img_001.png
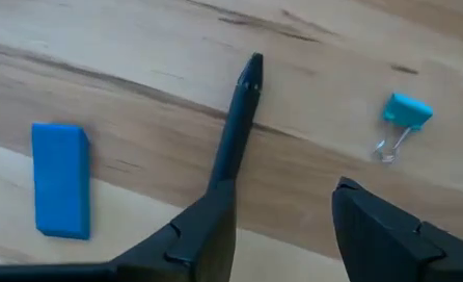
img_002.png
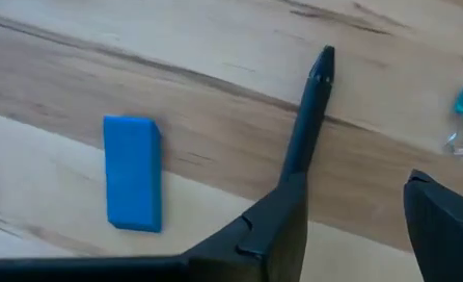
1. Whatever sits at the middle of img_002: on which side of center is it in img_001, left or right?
Left
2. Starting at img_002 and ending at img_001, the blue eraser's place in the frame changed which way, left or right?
Left
